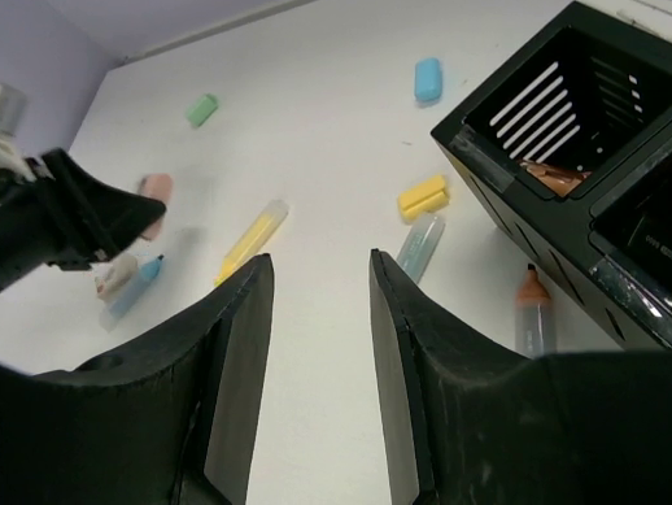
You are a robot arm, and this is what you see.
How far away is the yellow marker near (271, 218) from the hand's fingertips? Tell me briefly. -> Right now, the yellow marker near (271, 218) is 14.0 in from the gripper tips.
